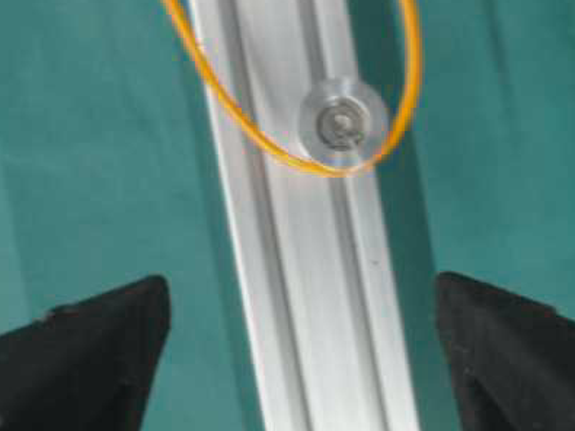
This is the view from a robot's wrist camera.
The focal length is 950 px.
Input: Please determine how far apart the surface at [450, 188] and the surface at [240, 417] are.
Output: It's about 12.8 cm.
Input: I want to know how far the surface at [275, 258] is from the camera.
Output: Maybe 36.4 cm.
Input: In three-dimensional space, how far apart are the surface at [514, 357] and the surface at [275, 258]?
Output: My estimate is 25.8 cm.
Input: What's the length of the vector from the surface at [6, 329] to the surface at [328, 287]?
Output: Somewhere around 13.2 cm.
